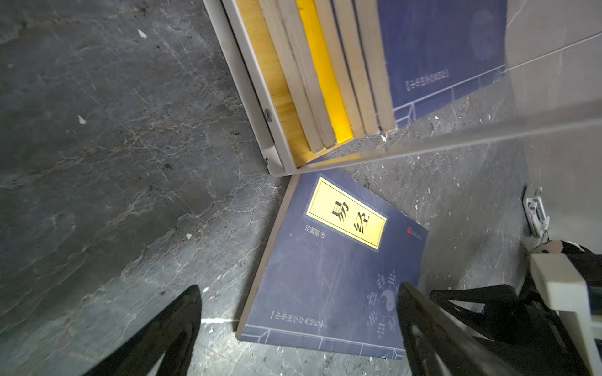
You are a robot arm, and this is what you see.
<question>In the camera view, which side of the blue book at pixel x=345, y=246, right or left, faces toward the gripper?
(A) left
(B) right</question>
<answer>A</answer>
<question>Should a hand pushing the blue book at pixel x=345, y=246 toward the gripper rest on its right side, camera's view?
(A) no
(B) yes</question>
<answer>B</answer>
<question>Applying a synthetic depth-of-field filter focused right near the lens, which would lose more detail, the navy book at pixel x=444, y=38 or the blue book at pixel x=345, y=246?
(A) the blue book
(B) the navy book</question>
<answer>A</answer>
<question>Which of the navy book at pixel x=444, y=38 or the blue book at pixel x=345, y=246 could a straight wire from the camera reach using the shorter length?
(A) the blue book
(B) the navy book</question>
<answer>B</answer>
